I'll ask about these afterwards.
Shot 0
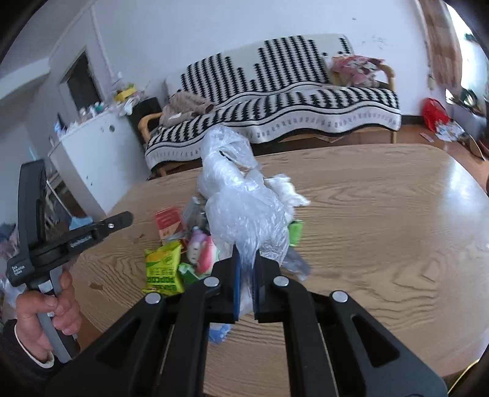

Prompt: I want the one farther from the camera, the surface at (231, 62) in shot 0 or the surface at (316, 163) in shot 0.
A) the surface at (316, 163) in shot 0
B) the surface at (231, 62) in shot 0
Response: B)

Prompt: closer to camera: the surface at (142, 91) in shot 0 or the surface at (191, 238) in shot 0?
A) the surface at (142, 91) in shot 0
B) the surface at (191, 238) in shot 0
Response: B)

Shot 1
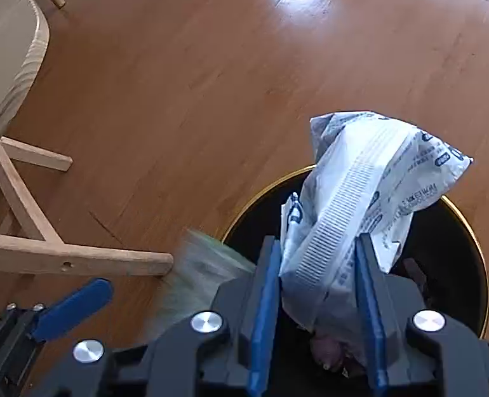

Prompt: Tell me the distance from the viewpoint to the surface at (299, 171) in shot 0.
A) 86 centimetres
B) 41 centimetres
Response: B)

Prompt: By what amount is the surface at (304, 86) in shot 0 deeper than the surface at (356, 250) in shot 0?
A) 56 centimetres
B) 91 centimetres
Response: B)

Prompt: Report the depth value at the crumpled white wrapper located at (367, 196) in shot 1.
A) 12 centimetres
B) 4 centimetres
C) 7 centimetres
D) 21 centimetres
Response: A)

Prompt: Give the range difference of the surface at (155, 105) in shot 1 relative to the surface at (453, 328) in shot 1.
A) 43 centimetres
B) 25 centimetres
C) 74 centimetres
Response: C)

